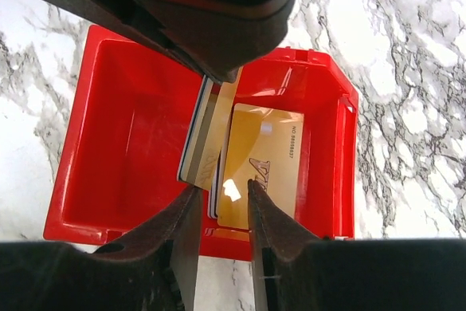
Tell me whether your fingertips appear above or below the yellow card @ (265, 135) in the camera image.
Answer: below
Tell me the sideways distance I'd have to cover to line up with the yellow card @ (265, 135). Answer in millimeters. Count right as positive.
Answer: +26
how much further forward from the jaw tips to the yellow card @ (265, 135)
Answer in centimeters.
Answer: 7.7
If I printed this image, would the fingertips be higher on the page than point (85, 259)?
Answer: yes
